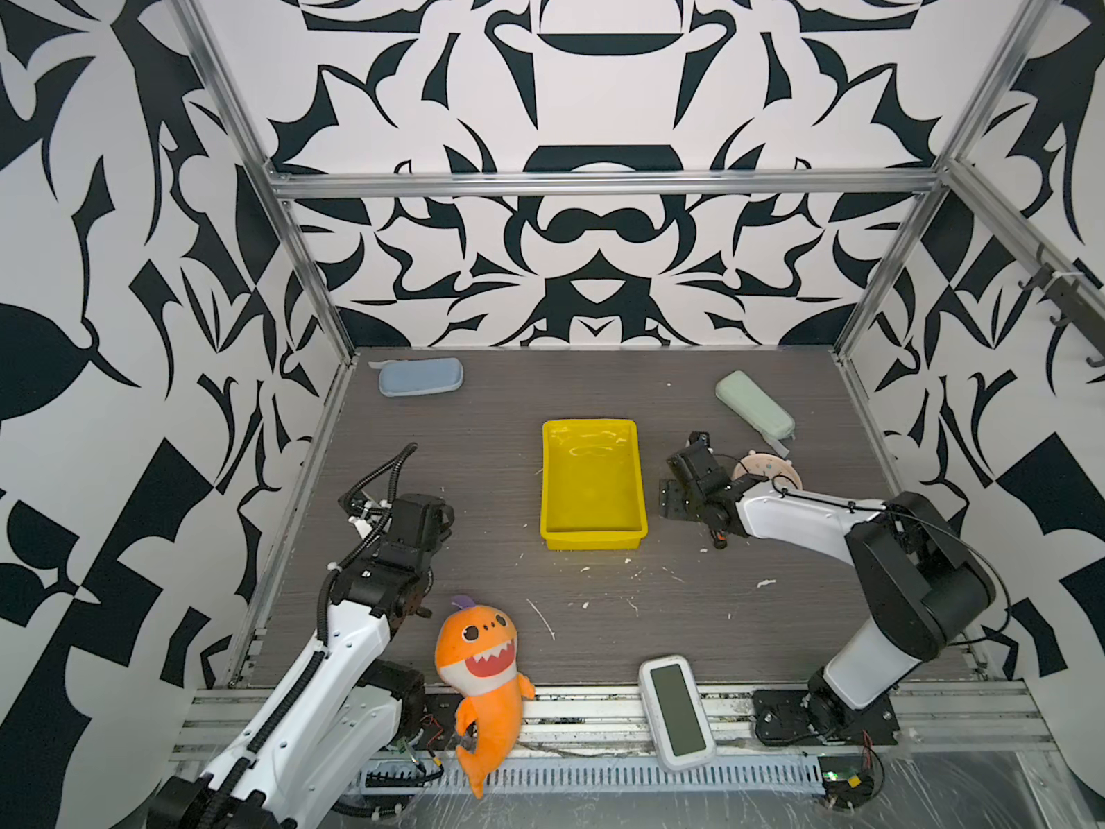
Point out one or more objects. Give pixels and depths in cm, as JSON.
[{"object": "yellow plastic bin", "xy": [592, 495], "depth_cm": 100.4}, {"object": "white framed tablet device", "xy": [678, 719], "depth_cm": 71.4}, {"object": "orange shark plush toy", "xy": [476, 650], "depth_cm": 73.5}, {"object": "green pencil case", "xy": [767, 417], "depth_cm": 108.5}]
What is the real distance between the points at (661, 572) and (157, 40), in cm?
108.5
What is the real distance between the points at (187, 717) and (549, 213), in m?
1.006
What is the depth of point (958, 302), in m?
0.915
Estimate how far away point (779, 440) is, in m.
1.043
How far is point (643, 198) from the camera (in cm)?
100.4
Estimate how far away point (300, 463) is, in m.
1.097
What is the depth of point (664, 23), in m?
0.778
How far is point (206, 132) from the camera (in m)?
0.818
